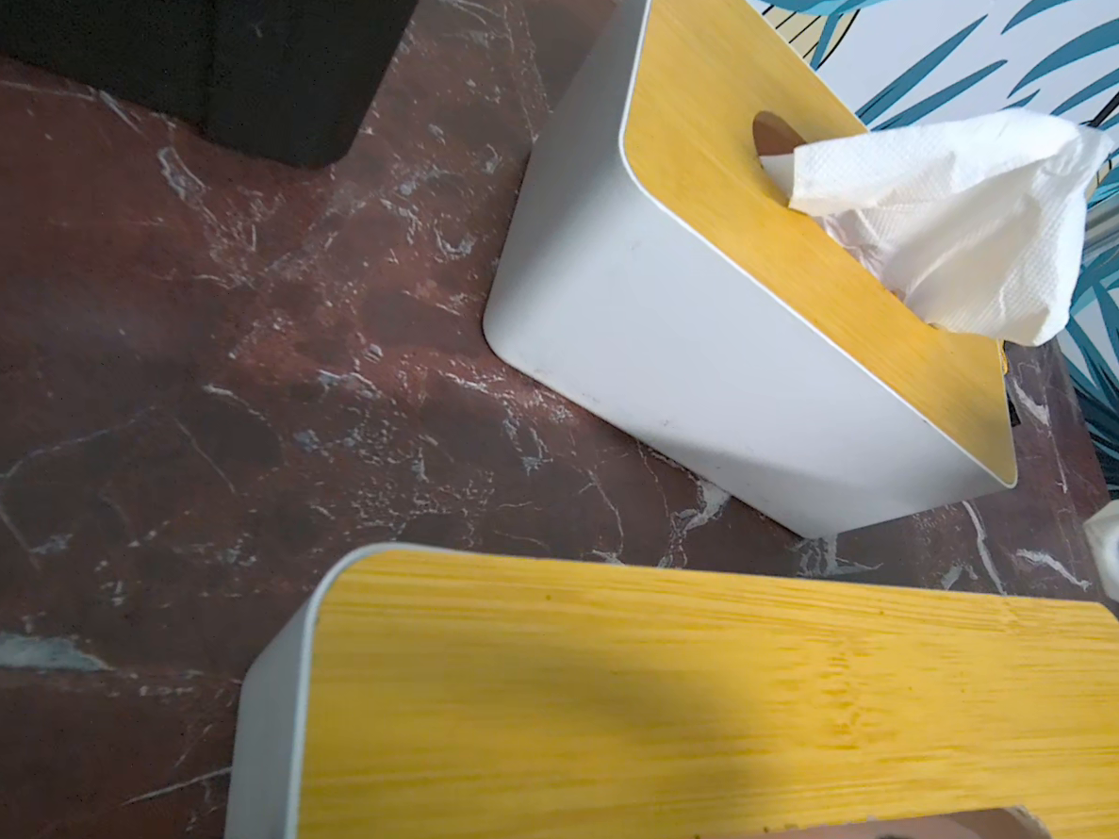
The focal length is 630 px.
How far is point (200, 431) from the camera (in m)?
0.183
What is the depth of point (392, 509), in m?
0.208
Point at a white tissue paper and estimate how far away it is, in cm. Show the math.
Position in the image: (951, 205)
Edges: (762, 160), (1082, 244)
Apparent size = √((1082 − 762)² + (244 − 160)²) = 331 px
Real size ≈ 10.4 cm
Depth = focal length × real size / apparent size = 630 × 10.4 / 331 = 19.8 cm
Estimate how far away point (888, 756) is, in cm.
12.9
